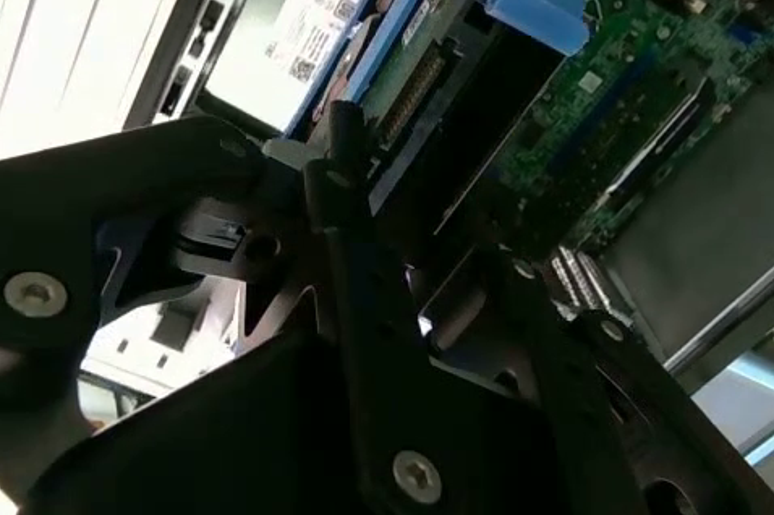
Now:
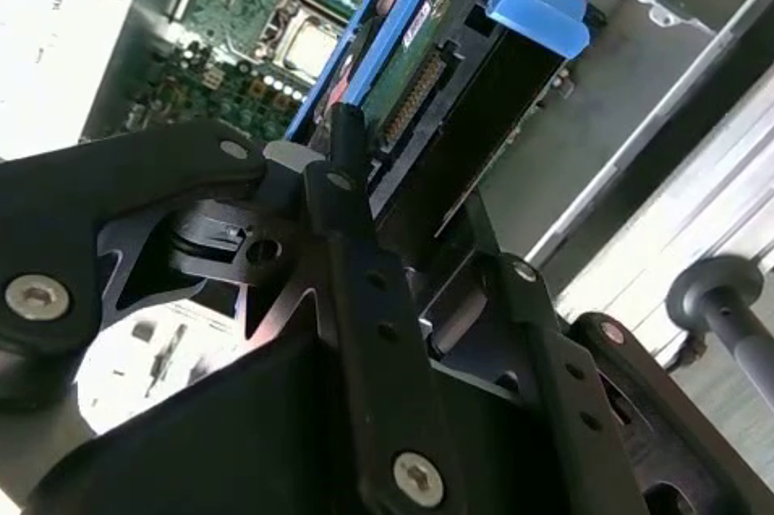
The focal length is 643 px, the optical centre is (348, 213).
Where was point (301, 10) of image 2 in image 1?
out of view
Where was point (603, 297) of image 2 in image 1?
hidden
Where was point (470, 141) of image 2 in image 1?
moved
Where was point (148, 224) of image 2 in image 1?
on the gripper
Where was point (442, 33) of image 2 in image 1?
moved
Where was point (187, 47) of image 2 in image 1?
hidden
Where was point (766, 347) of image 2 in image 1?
out of view
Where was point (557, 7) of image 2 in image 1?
moved
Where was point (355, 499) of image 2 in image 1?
on the gripper
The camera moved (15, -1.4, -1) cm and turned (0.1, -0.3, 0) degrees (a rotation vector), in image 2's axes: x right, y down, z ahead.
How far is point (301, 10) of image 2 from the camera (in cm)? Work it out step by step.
In image 1: out of view, so can't triangulate
Estimated depth ≈ 42.0 cm
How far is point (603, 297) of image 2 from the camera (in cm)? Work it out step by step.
In image 1: hidden, so can't triangulate
Estimated depth ≈ 56.4 cm
